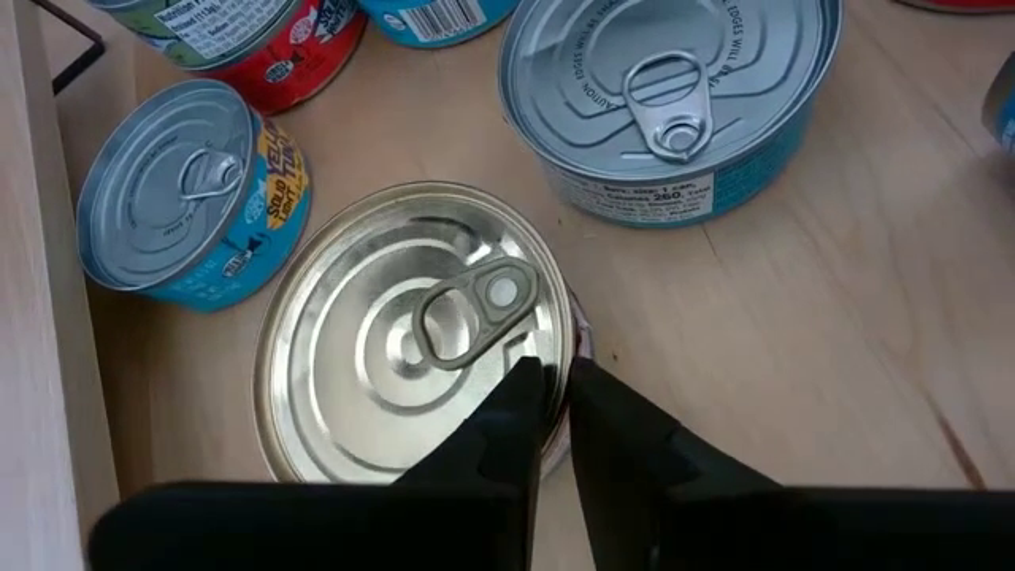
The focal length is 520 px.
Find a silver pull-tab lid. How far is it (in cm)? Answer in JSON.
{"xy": [674, 124], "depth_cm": 12.7}
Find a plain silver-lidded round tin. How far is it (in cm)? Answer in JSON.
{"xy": [170, 173], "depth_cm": 19.4}
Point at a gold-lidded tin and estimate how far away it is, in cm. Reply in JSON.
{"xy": [409, 262], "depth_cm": 13.2}
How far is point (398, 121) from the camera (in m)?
0.20
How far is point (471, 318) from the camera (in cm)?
12.4
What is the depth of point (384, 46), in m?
0.21
